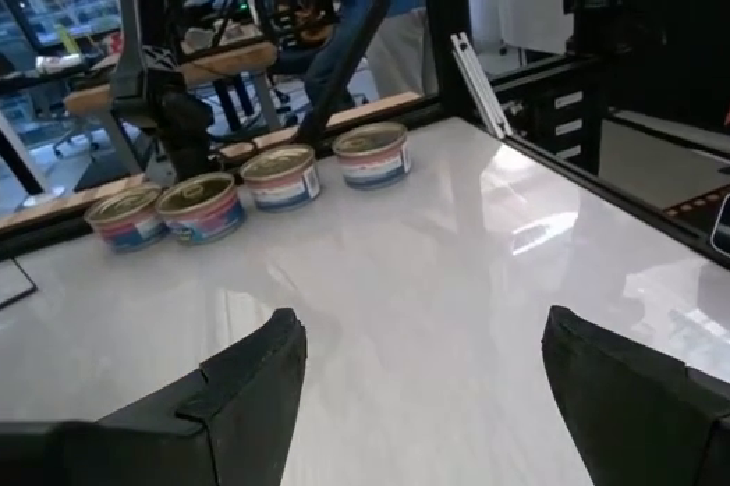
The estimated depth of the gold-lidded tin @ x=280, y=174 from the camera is 48.0 centimeters.
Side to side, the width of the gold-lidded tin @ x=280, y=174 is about 7.6 centimeters.
